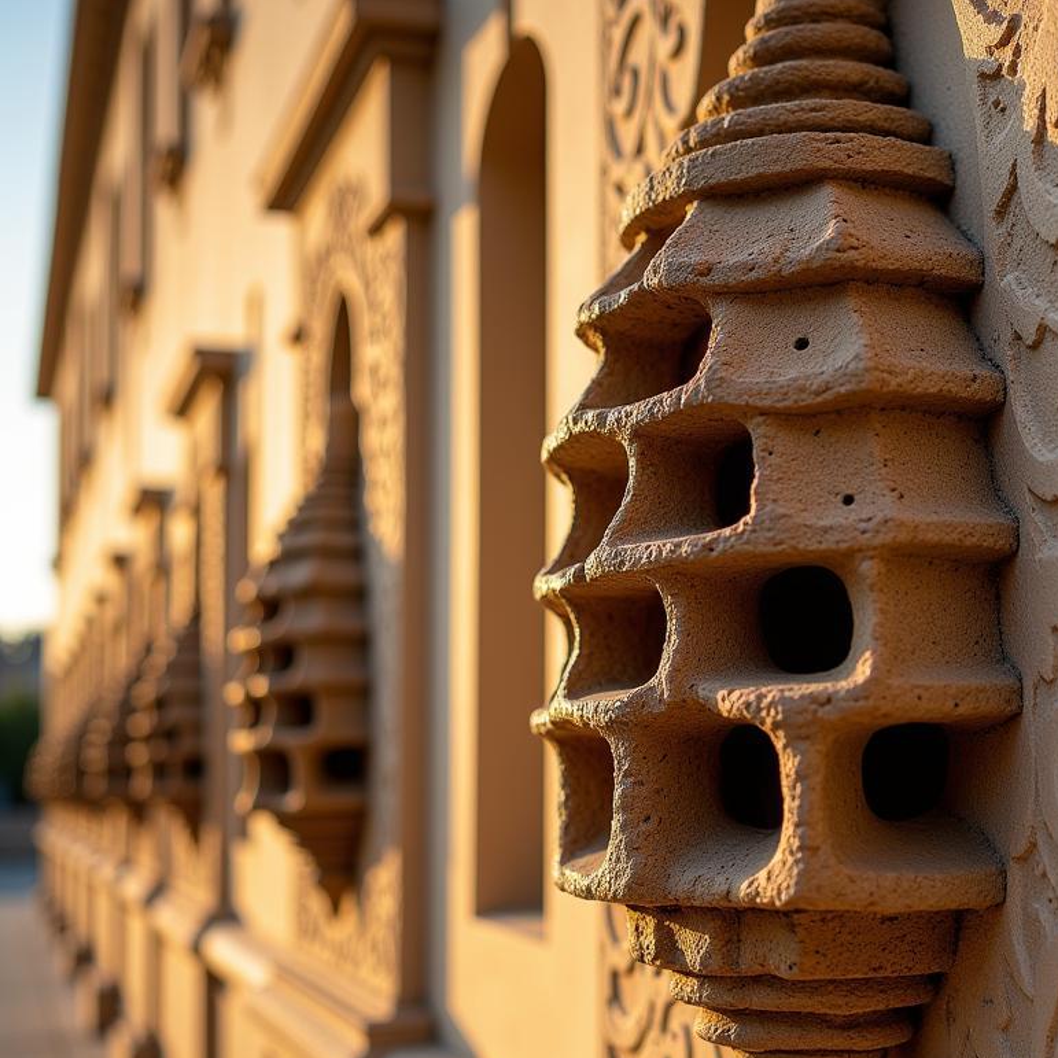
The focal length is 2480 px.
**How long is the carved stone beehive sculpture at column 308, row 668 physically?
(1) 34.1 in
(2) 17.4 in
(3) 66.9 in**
1

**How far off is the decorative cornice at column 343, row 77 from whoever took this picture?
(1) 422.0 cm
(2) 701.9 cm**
1

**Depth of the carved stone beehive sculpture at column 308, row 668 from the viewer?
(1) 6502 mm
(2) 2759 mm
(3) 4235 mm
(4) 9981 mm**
3

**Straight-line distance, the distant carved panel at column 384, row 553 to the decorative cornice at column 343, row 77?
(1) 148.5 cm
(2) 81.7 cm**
2

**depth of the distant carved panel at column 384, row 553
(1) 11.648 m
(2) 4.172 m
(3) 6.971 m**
2

